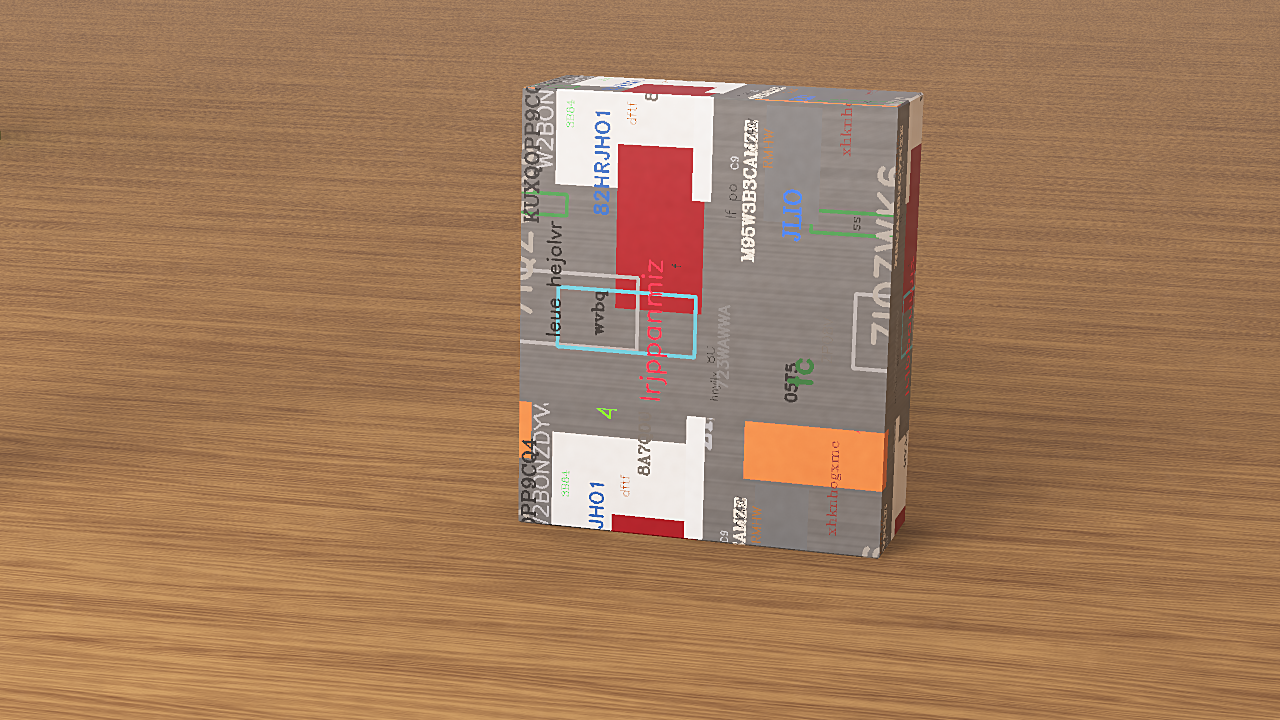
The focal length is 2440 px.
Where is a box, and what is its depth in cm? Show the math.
Pixel: (718, 310)
Opposite edges: (703, 540), (723, 83)
Size in the image = √((723 − 703)² + (540 − 83)²) = 457 px
Physical size ≈ 19.9 cm
Depth = focal length × physical size ÷ size in the image = 2440 × 19.9 ÷ 457 = 106.2 cm
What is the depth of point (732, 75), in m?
3.075
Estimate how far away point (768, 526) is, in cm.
105.6
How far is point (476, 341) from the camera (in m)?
1.468
